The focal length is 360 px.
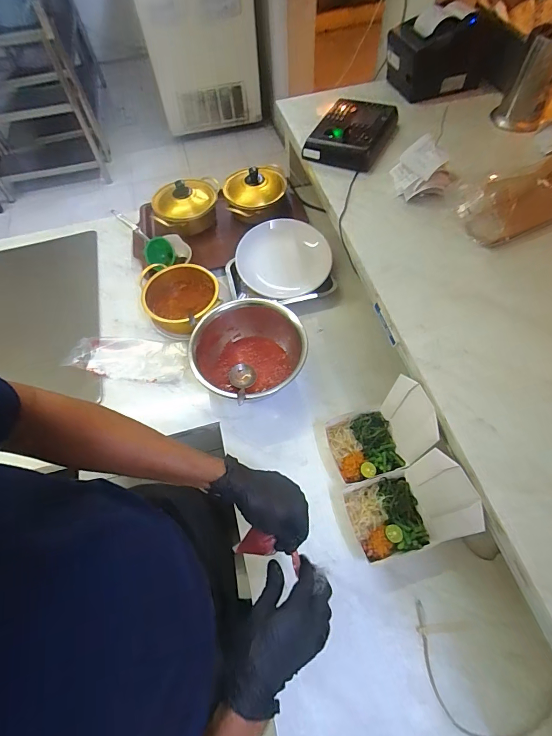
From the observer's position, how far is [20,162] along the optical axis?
2217 millimetres

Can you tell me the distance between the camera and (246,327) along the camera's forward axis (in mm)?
816

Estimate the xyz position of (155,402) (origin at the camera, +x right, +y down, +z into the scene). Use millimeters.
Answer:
(-260, 73, 779)

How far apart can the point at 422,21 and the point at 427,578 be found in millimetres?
1186

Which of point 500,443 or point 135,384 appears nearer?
point 500,443

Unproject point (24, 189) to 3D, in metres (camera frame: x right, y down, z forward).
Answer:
(-1.563, -1.111, 2.250)

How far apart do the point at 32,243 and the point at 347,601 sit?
1.215m

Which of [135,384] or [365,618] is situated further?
[135,384]

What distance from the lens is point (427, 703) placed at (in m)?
0.527

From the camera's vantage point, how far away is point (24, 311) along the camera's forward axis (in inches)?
42.81

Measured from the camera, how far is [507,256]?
645 mm

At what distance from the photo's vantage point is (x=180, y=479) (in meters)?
0.421

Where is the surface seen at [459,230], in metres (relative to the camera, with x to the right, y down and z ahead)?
(0.340, -0.255, 0.672)

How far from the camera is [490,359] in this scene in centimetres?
56.1

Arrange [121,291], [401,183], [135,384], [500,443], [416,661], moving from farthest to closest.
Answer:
1. [121,291]
2. [135,384]
3. [401,183]
4. [416,661]
5. [500,443]

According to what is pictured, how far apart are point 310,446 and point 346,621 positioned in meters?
0.288

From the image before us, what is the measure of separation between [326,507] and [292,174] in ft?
3.119

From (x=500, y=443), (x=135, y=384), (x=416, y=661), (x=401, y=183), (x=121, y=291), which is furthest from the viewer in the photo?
(x=121, y=291)

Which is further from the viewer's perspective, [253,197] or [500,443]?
[253,197]

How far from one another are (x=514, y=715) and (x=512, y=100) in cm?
114.9

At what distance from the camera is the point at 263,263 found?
35.32 inches

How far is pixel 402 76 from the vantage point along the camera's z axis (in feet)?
2.893

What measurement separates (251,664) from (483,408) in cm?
43.3
